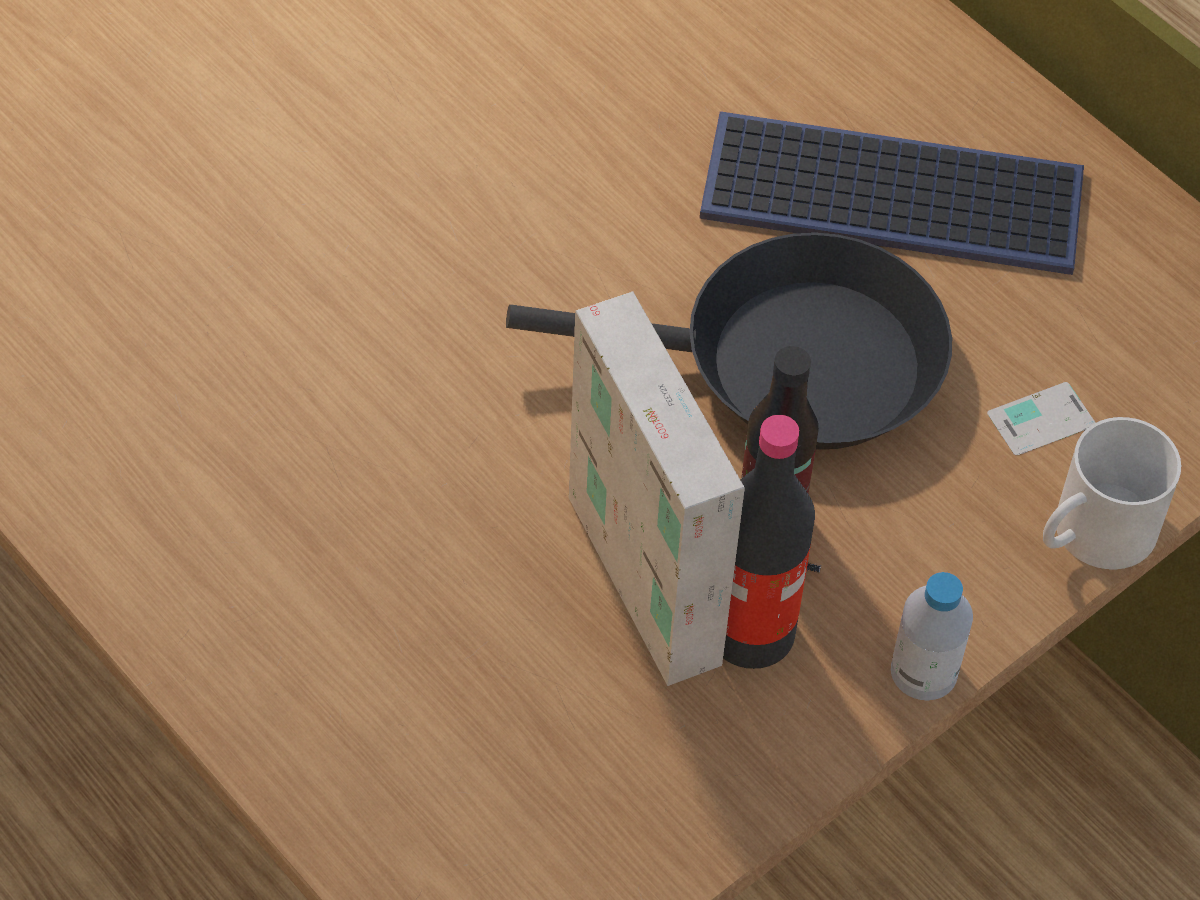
Question: How far from the pan at (821, 310) is the keyboard at (894, 192)?
Answer: around 0.16m

Question: How far is the bottle at (770, 552) from me, looking through this camera?
Answer: around 2.25m

Question: I'm trying to figure out if the keyboard at (894, 192) or pixel (9, 699) is closer to the camera. Which?
Answer: the keyboard at (894, 192)

Question: How far from the box at (652, 487) is pixel (960, 499)?
Answer: around 0.40m

